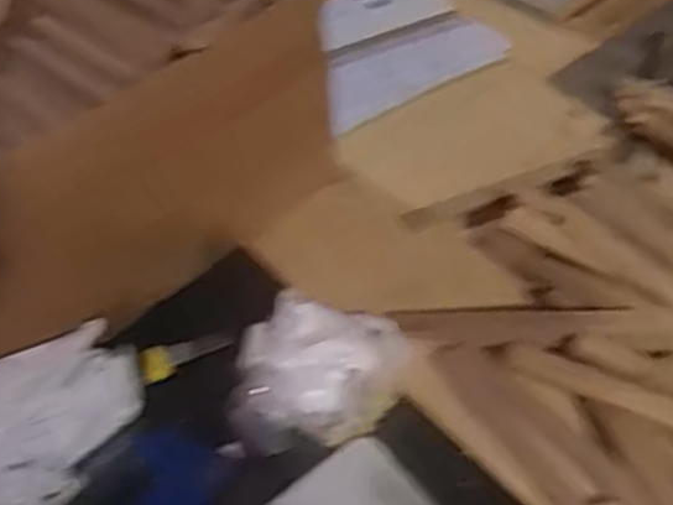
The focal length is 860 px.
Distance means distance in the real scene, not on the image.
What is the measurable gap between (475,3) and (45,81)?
0.562 m

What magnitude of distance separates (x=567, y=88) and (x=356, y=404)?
518 mm

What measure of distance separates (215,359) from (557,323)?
28.4cm

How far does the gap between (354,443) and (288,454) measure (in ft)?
0.168

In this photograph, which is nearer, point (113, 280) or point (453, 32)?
point (113, 280)

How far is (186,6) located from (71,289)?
27.1cm

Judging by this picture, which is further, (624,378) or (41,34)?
(41,34)

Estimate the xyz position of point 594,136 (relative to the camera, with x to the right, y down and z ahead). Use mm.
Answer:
(279, -125, 917)

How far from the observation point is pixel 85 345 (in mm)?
692

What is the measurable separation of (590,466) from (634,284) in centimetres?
14.8

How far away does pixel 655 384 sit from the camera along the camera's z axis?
0.659 meters

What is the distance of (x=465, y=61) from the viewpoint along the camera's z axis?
1.032 m

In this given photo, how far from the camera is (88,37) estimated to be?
773mm

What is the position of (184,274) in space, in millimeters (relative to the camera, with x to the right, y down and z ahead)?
(-138, 19, 799)

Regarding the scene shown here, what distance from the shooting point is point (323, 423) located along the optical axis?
0.683 metres

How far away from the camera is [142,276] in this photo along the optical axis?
30.79 inches

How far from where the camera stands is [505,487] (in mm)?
672

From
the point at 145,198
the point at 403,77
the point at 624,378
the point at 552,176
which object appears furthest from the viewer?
the point at 403,77

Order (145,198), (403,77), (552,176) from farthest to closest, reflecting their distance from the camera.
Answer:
(403,77)
(552,176)
(145,198)

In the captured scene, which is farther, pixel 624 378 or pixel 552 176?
pixel 552 176

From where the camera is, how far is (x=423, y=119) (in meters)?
0.960

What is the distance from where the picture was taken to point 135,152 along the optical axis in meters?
0.701

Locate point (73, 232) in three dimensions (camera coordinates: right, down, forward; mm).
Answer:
(-218, -18, 727)
